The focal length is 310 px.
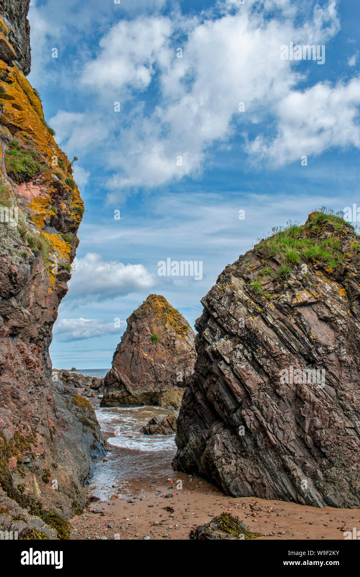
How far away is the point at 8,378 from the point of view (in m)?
8.26

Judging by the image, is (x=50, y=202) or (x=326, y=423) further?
(x=50, y=202)

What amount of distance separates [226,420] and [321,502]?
11.8 ft

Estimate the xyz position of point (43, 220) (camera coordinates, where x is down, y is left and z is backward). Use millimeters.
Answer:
(-2603, 5229, -12039)

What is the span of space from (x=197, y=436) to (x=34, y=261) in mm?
9037

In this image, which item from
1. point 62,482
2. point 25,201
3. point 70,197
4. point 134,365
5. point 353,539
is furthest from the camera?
point 134,365

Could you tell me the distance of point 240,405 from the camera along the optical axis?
35.5 ft

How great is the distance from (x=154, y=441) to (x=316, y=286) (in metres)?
13.8

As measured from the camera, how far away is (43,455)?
8875 millimetres

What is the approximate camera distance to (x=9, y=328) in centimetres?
867

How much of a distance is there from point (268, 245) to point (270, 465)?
8256 mm

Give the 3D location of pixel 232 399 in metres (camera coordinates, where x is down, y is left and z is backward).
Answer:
(3.94, -1.85, -11.09)

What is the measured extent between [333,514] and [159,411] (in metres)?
24.0

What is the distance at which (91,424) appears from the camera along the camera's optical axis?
619 inches

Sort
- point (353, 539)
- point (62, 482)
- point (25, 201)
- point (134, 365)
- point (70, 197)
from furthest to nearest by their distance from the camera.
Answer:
1. point (134, 365)
2. point (70, 197)
3. point (25, 201)
4. point (62, 482)
5. point (353, 539)

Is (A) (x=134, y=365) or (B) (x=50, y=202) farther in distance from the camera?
(A) (x=134, y=365)

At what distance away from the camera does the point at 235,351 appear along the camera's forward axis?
37.1ft

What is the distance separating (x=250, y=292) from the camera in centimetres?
1223

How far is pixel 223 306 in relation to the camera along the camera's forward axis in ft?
40.3

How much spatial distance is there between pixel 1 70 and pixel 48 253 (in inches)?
347

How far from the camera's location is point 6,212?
8.89m

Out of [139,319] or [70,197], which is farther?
[139,319]
